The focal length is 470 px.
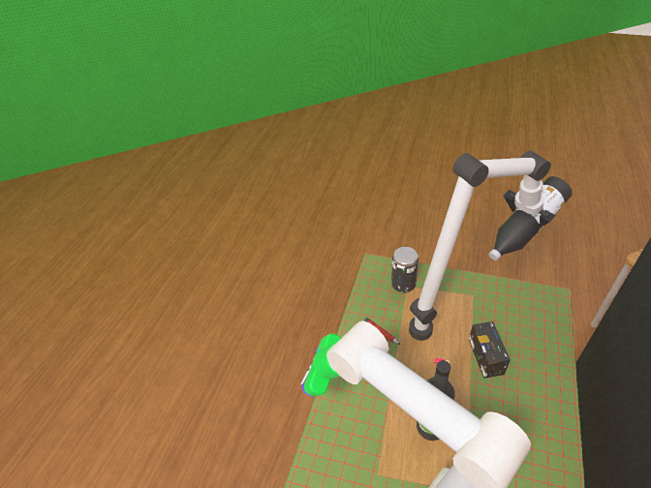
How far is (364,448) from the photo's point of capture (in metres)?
1.17

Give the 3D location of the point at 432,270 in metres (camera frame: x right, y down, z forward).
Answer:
(0.283, 0.070, 1.207)

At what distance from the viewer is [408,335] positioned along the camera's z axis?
139.2cm

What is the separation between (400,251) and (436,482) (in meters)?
0.68

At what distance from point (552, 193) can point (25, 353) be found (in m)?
2.35

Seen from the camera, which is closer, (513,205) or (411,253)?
(513,205)

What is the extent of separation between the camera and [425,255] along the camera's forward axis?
2511 millimetres

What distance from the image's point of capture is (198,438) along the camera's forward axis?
1.91m

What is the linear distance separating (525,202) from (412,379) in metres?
0.67

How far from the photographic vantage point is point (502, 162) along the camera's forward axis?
105.4 cm

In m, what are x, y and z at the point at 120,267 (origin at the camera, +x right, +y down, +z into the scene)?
(-1.106, 0.129, 2.613)

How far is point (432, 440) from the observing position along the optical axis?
1.16m

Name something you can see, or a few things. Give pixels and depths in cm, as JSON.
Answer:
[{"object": "box", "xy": [488, 350], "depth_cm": 124.4}, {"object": "jar", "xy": [404, 269], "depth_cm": 142.1}, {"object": "bottle", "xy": [527, 222], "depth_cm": 128.4}]

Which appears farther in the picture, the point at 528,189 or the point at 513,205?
the point at 513,205

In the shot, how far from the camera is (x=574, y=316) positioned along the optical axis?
2.16 m

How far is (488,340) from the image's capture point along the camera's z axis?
1265 millimetres

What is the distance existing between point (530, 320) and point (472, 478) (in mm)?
813
